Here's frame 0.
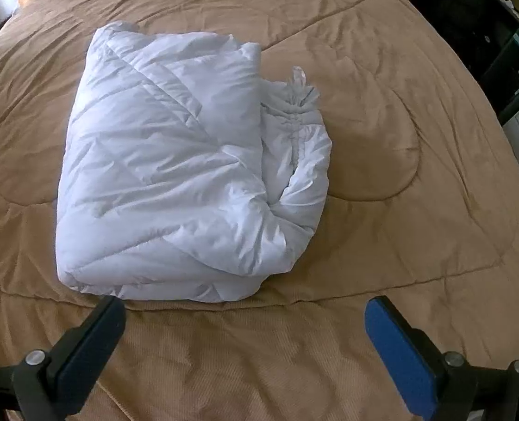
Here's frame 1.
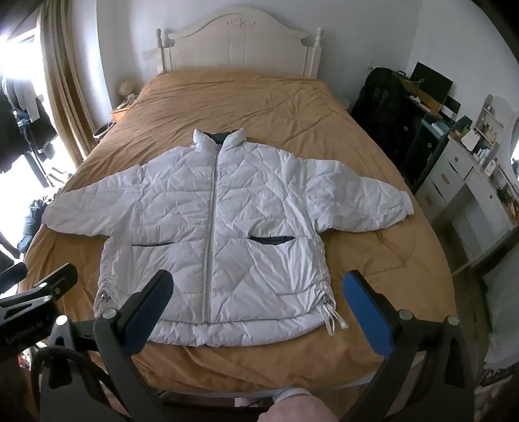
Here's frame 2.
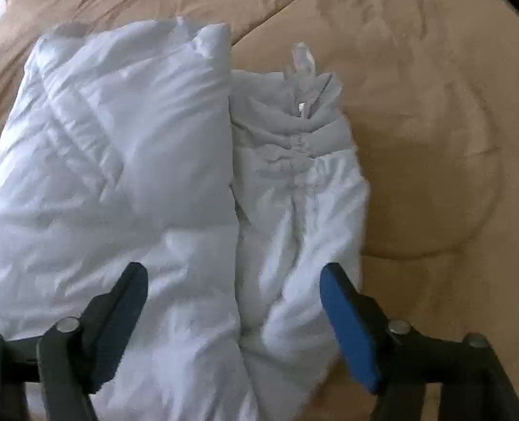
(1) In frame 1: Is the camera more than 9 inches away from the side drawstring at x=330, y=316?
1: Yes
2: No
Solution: 1: Yes
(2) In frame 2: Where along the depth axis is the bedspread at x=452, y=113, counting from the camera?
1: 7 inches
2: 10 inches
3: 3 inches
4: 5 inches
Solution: 2: 10 inches
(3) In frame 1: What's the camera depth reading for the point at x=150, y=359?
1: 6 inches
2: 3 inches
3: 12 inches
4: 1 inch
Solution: 3: 12 inches
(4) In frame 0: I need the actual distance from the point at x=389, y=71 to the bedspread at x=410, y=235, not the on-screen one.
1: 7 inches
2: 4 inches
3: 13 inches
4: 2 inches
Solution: 3: 13 inches
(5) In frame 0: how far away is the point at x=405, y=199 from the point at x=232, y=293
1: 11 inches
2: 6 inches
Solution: 1: 11 inches
